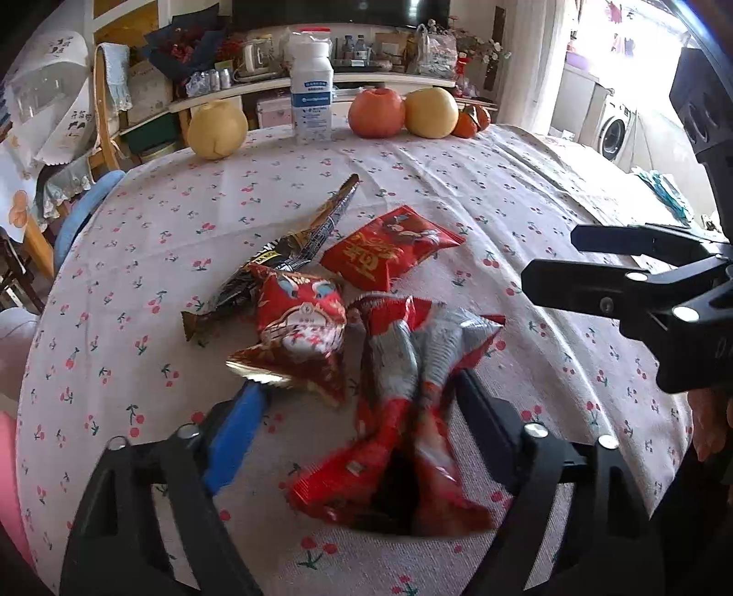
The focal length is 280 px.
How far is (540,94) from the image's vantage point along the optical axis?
1.093 m

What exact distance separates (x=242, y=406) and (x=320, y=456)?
0.040 m

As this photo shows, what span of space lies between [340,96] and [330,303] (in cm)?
136.6

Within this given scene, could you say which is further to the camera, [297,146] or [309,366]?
[297,146]

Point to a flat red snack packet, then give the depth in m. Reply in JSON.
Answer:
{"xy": [390, 247], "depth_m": 0.152}

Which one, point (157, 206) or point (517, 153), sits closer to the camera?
point (157, 206)

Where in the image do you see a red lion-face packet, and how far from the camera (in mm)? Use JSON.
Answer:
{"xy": [298, 339], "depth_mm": 108}

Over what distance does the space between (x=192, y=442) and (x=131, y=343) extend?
0.111 meters

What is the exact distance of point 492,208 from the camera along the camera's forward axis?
22.7 centimetres

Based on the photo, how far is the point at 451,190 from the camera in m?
0.241

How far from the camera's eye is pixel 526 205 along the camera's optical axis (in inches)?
9.40

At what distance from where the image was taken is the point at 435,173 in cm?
26.3

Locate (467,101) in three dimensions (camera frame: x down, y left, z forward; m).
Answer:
(-1.158, -0.614, 1.257)

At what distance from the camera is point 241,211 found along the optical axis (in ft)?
0.680

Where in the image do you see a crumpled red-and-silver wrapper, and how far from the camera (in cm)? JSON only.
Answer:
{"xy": [403, 390], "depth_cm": 9.0}

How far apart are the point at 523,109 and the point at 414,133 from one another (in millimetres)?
1561

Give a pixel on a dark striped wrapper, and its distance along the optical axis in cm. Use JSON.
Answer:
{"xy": [293, 247], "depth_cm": 16.3}

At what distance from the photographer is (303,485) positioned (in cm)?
6.8

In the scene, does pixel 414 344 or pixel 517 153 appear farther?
pixel 517 153

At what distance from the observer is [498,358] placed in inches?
5.20

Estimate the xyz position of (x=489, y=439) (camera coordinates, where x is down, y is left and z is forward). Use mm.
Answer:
(44, -40, 74)
